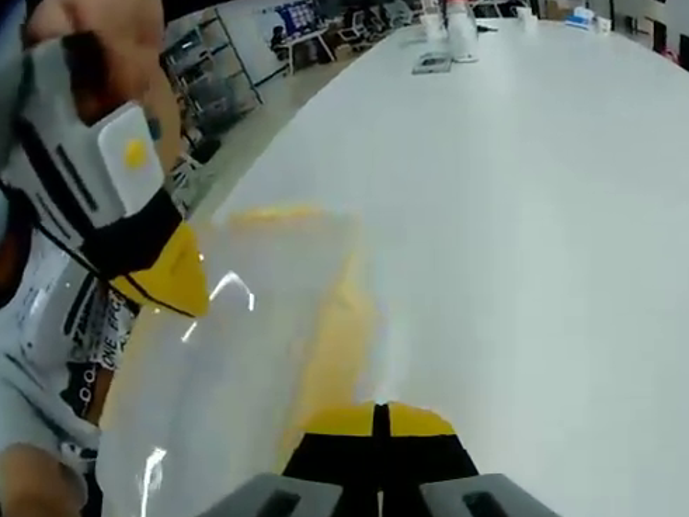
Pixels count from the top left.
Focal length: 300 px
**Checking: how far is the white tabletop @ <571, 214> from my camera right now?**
17.7 cm

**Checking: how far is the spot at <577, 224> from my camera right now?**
17.0 cm

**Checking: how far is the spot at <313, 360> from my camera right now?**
18.2 cm

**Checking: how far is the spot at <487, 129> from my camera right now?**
28.4 cm

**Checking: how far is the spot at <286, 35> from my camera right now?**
424.0 cm

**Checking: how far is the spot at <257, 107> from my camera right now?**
384.1 cm

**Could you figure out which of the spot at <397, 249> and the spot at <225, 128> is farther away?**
The spot at <225, 128>

